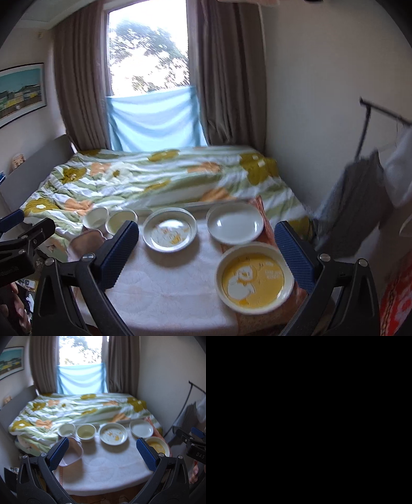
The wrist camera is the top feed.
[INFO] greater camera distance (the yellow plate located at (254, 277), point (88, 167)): point (88, 167)
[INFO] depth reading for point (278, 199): 0.790 metres
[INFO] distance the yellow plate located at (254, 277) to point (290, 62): 1.212 metres
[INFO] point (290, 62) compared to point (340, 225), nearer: point (340, 225)
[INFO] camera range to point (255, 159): 1.173 metres
